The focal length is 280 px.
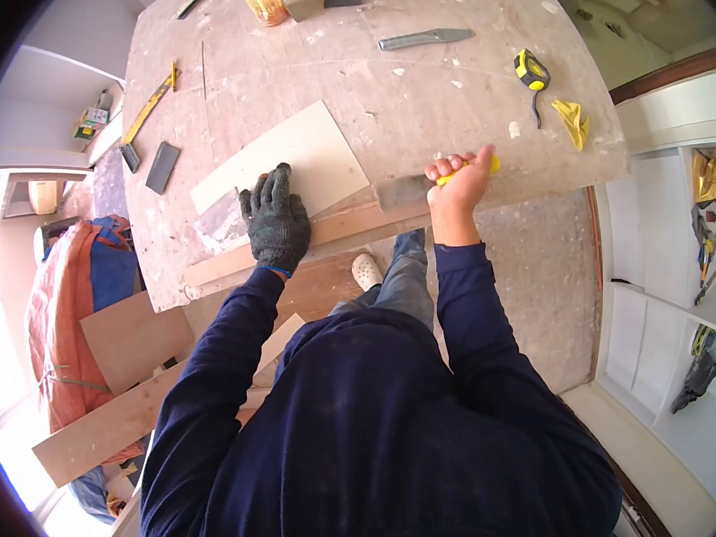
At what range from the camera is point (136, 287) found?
3.840ft

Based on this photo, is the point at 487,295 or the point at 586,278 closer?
the point at 487,295

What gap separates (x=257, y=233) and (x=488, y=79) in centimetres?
50.8

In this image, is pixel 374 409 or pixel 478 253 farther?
pixel 478 253

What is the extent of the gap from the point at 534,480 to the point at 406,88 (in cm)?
56.3

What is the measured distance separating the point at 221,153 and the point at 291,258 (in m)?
0.274

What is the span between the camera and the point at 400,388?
259 millimetres

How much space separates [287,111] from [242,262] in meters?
0.291

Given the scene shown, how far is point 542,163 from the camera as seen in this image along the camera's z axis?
0.415 metres

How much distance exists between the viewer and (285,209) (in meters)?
0.410

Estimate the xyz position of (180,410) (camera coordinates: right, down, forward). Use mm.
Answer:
(-187, 144, 216)

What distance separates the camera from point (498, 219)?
1.189 metres

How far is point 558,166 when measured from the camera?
1.352ft

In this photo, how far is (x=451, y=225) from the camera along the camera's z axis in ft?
1.167

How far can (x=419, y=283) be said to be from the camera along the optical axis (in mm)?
703

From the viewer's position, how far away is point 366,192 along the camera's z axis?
45.5 cm

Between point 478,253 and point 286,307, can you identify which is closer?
point 478,253

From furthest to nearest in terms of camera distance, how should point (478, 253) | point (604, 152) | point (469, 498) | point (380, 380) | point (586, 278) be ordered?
point (586, 278), point (604, 152), point (478, 253), point (380, 380), point (469, 498)

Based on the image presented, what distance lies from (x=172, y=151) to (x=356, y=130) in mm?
407

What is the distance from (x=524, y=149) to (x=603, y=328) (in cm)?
147.0

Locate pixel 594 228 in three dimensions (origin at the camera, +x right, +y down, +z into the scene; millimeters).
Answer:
(1331, -237, 1132)

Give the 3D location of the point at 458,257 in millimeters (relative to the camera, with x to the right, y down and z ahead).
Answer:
(132, -15, 348)

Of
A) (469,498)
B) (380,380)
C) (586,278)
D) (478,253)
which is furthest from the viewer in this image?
(586,278)
